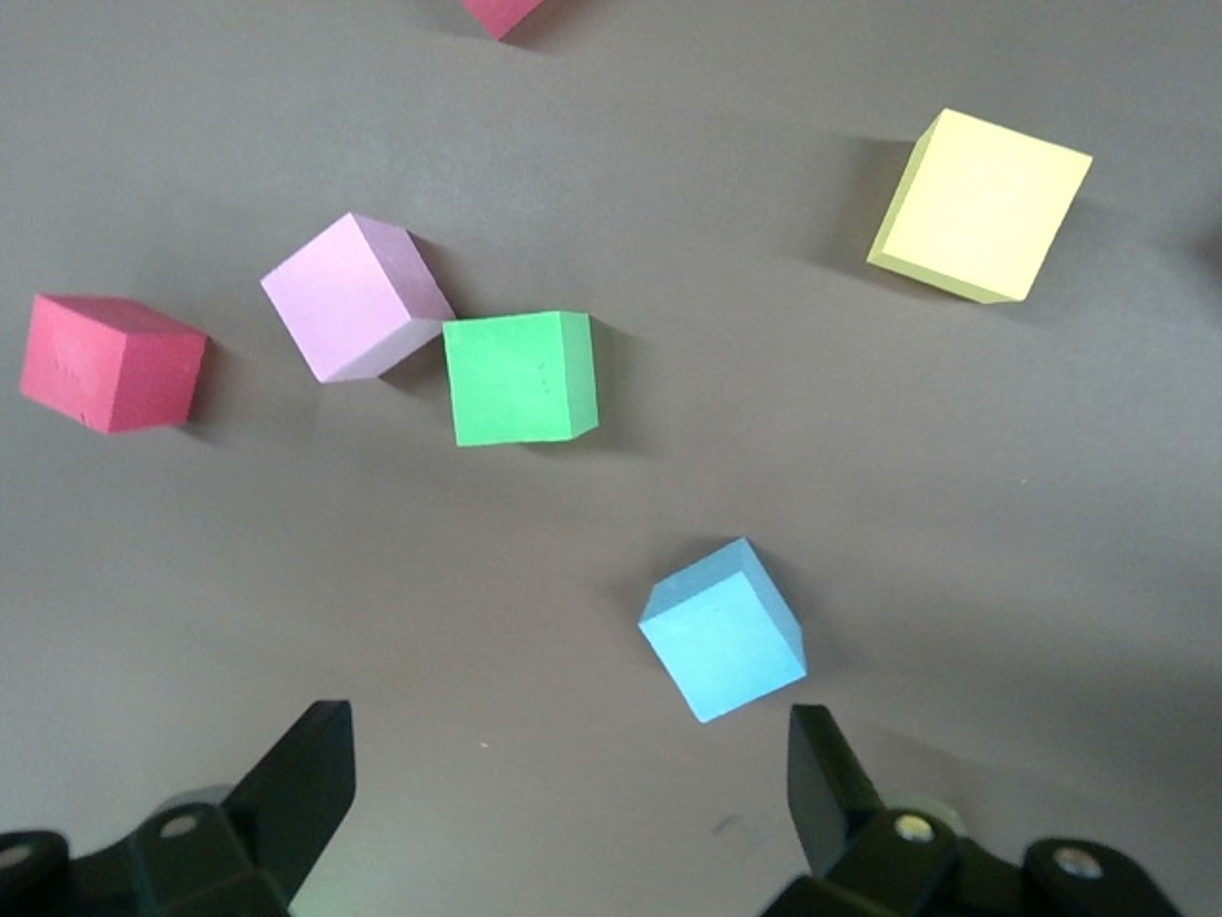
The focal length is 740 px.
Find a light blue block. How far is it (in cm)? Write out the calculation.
Location: (718, 625)
Endpoints: (685, 569), (762, 694)
Span in pixels = sqrt((762 - 685)**2 + (694 - 569)**2) = 147 px
Real span ~ 7.5 cm
Depth = focal length * real span / span in pixels = 740 * 7.5 / 147 = 37.8 cm
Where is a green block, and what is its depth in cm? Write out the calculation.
Location: (520, 367)
Endpoints: (516, 316), (525, 442)
Span in pixels = sqrt((525 - 516)**2 + (442 - 316)**2) = 126 px
Real span ~ 6.0 cm
Depth = focal length * real span / span in pixels = 740 * 6.0 / 126 = 35.2 cm
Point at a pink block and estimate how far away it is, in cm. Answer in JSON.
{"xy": [111, 363], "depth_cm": 40.5}
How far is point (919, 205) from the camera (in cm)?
30.6
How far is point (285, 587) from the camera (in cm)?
47.8
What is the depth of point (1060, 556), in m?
0.379
